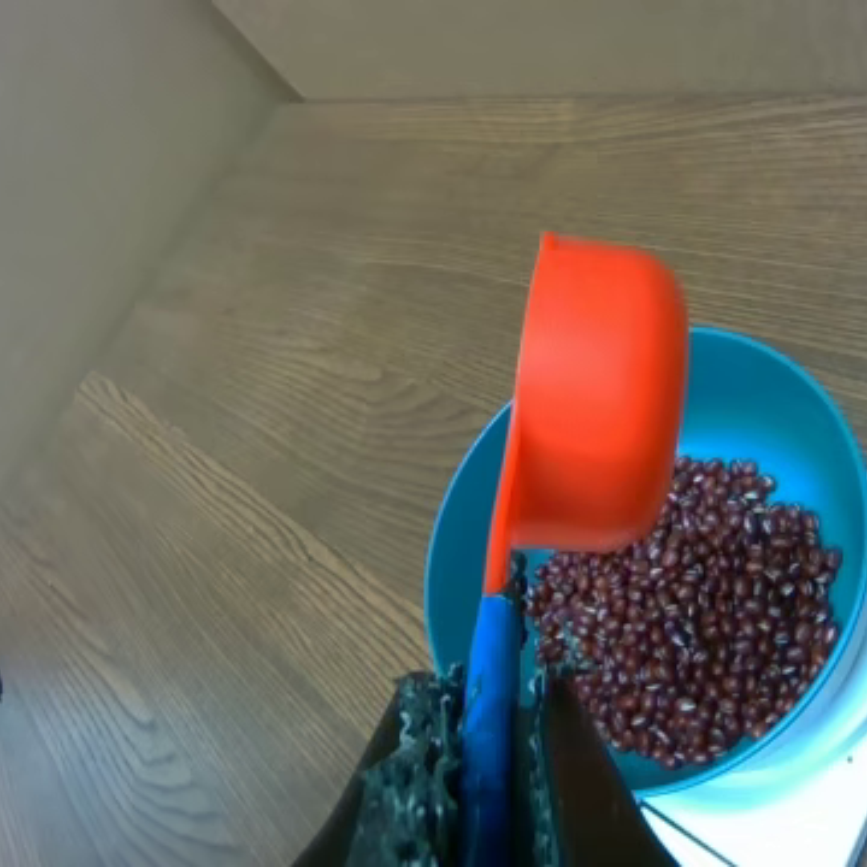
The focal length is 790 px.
Question: What's the approach distance from the fingertips to the scale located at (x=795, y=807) in centimeters?
Answer: about 12.2 cm

Question: gripper cam: up or down to line up with the scale?
Answer: down

Question: The bowl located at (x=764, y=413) within 60 cm of the fingers' ends?
Answer: yes

Question: From the jaws, how far left or right is the scale in centimeters?
Answer: 9.8 cm right

